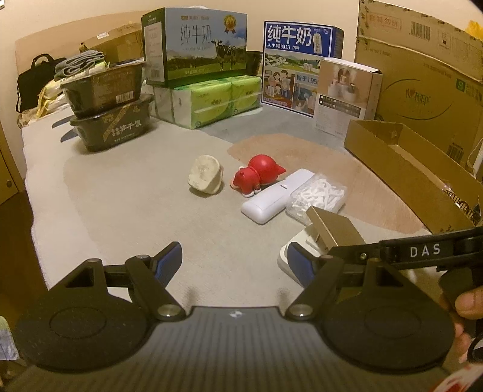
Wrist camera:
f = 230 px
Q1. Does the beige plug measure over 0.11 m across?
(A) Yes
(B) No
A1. (B) No

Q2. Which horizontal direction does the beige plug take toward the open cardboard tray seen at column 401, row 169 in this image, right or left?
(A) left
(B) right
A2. (B) right

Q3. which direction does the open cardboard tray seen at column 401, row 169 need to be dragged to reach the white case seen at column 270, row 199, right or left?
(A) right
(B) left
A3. (B) left

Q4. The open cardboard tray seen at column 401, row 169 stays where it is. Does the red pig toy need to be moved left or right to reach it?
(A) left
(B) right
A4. (B) right

